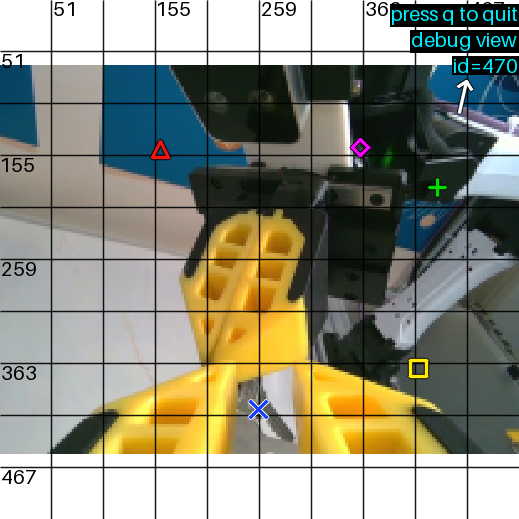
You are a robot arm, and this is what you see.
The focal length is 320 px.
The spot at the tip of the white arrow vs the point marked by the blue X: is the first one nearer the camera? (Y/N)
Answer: N
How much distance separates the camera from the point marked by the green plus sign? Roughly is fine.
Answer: 22 centimeters
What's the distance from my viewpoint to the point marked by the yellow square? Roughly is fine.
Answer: 68 centimeters
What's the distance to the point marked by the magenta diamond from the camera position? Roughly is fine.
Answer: 20 centimeters
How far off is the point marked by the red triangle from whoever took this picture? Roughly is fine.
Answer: 62 centimeters
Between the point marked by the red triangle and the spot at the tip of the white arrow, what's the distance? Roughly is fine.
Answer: 58 centimeters
